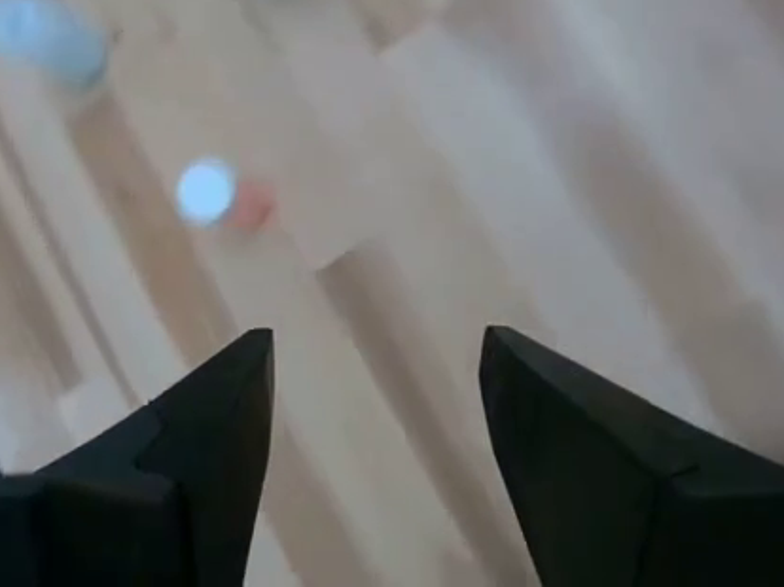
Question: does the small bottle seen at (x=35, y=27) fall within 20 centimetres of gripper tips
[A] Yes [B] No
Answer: [B]

